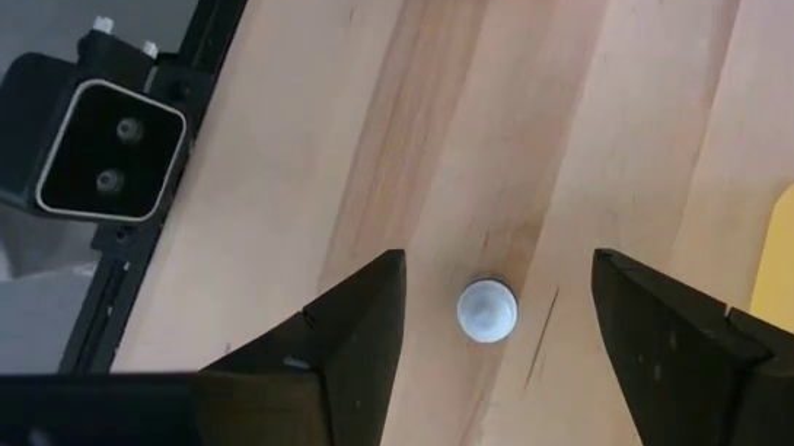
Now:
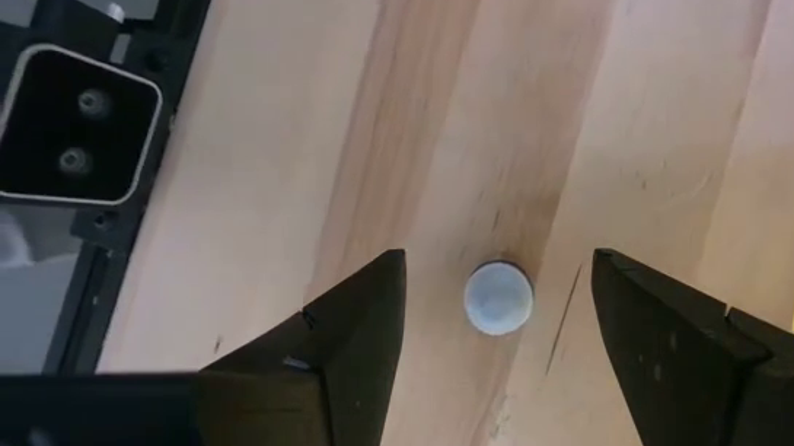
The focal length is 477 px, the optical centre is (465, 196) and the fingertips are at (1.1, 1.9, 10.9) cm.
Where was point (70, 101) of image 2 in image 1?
[110, 128]
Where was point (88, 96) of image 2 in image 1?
[124, 124]
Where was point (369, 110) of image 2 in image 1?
[373, 145]
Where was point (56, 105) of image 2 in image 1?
[98, 132]
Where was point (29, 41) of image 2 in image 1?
[84, 77]
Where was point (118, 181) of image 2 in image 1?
[144, 200]
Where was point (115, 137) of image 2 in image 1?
[143, 160]
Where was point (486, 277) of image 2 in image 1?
[476, 292]
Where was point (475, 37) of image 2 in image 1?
[470, 84]
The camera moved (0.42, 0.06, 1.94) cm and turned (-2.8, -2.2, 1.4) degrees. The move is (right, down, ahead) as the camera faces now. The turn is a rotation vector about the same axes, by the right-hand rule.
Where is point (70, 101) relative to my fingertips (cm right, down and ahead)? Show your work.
In image 1: (110, 128)
Lens distortion: small
With the camera's turn undone = (110, 128) rotated by (2.8, 2.2, -1.4) degrees = (133, 115)
Disparity in x = 133 − 70 = 63 px
Pixels from centre = 133 − 465 = -332 px
Depth = (focal length × move right − pixels from centre × move ahead) ÷ disparity = (477 × 0.42 − (-332) × 1.94) ÷ 63 = (200.34 − (-644.08)) ÷ 63 = 844.42 ÷ 63 = 13.4 cm
Right of the camera ≈ -11.3 cm
Down from the camera ≈ -2.7 cm
Offset = (right, down, depth) − fingertips = (-11.3, -2.7, 13.4) − (1.1, 1.9, 10.9) = (-12.4, -4.6, 2.5) cm
Would the fingertips close on that exact spot? no
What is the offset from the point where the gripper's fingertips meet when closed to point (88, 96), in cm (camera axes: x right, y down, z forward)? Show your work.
In image 1: (124, 124)
Lens distortion: small
With the camera's turn undone = (124, 124) rotated by (2.8, 2.2, -1.4) degrees = (146, 110)
Disparity in x = 146 − 88 = 58 px
Pixels from centre = 146 − 465 = -319 px
Depth = (focal length × move right − pixels from centre × move ahead) ÷ disparity = (477 × 0.42 − (-319) × 1.94) ÷ 58 = (200.34 − (-618.86)) ÷ 58 = 819.2 ÷ 58 = 14.1 cm
Right of the camera ≈ -11.3 cm
Down from the camera ≈ -3.0 cm
Offset = (right, down, depth) − fingertips = (-11.3, -3.0, 14.1) − (1.1, 1.9, 10.9) = (-12.4, -4.9, 3.2) cm
Would the fingertips close on that exact spot? no
